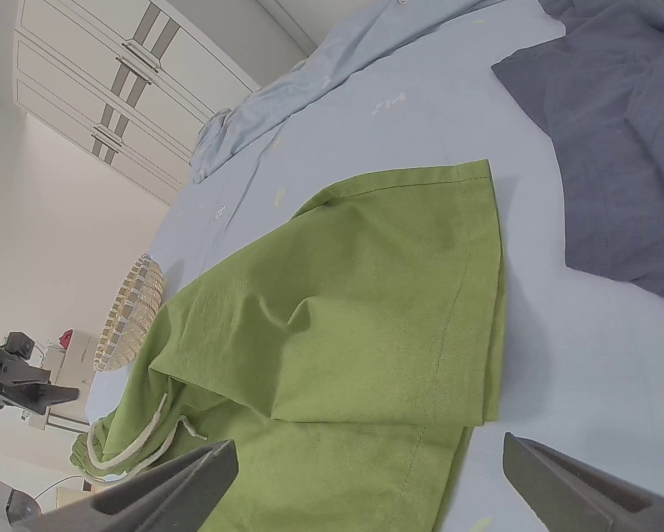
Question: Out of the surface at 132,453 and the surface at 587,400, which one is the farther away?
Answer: surface at 132,453

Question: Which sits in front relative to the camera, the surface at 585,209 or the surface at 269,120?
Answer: surface at 585,209

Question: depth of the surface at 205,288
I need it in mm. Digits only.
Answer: 213

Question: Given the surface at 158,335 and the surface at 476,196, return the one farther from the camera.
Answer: surface at 158,335

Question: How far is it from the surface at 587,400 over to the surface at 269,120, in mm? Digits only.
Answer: 815

